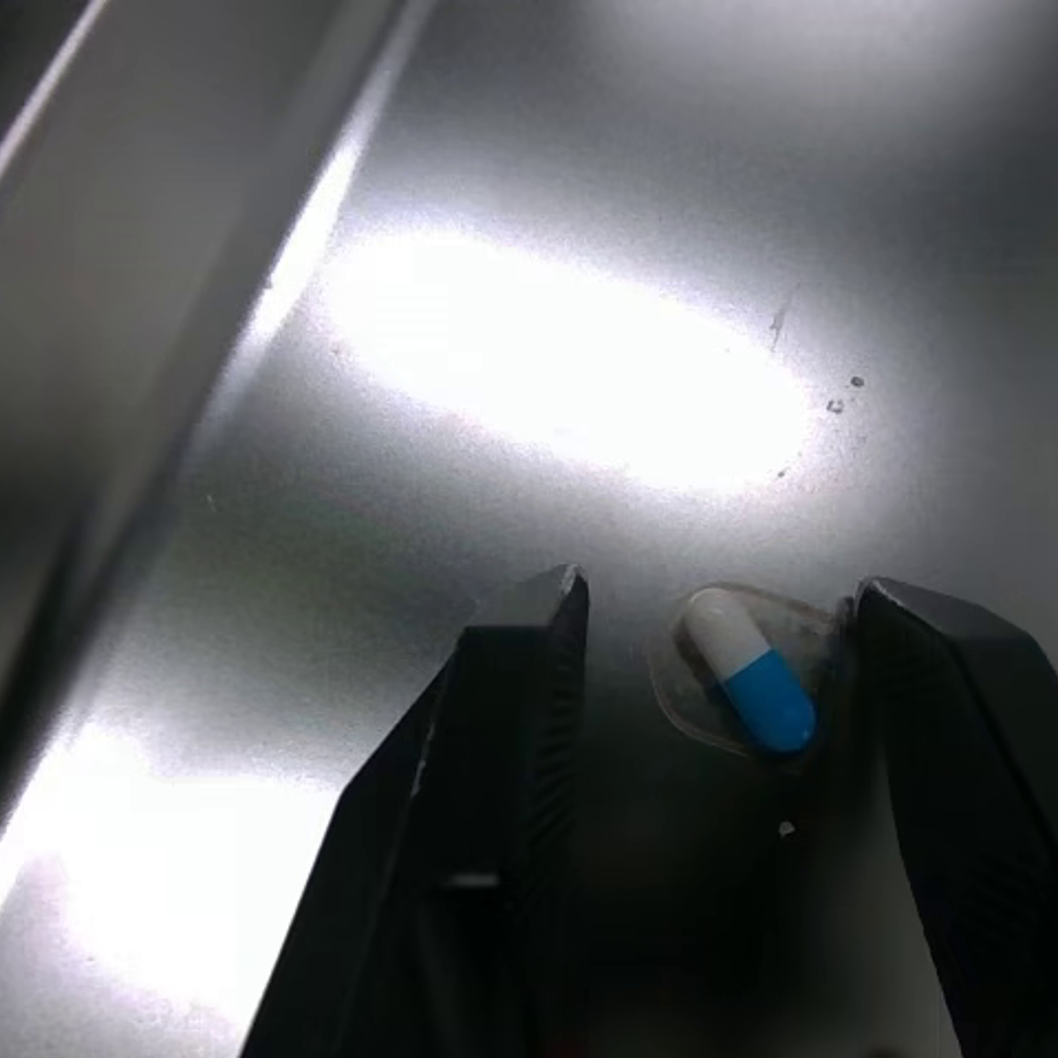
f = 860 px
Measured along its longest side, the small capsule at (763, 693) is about 21mm.
